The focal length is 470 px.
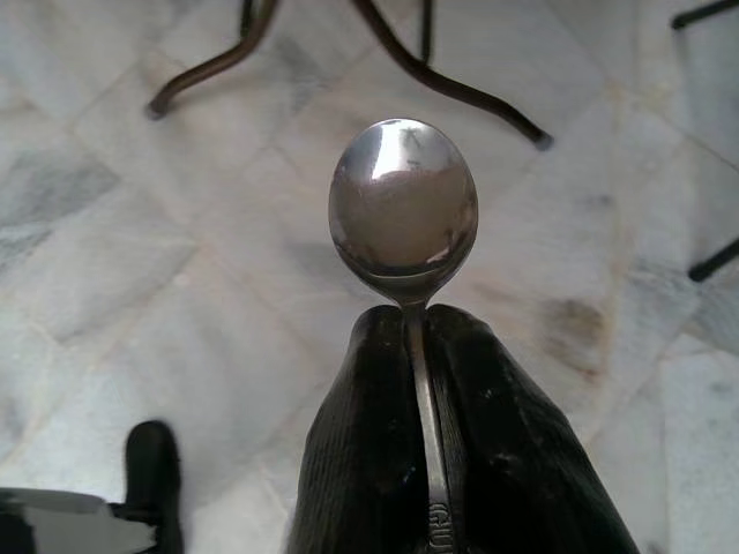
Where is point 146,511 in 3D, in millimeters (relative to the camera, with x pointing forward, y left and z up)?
(589, 278, -300)

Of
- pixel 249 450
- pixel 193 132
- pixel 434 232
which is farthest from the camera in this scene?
pixel 193 132

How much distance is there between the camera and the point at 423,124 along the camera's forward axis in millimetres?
111

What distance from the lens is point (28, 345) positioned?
698mm

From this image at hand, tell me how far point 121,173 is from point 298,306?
0.379 metres

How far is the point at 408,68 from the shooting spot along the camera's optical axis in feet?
2.031

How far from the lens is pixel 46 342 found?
69.9 cm

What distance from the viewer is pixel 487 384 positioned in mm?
68

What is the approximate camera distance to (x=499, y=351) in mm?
75

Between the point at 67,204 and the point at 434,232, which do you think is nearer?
the point at 434,232

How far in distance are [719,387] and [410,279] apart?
74.9 cm

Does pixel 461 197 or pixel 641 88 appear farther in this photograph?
pixel 641 88

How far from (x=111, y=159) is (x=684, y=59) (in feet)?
3.336

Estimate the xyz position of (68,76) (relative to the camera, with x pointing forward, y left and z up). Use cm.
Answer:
(84.7, 53.9, 35.3)

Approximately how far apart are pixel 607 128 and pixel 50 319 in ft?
3.121

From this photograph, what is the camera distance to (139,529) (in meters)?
0.537

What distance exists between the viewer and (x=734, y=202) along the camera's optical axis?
745 mm
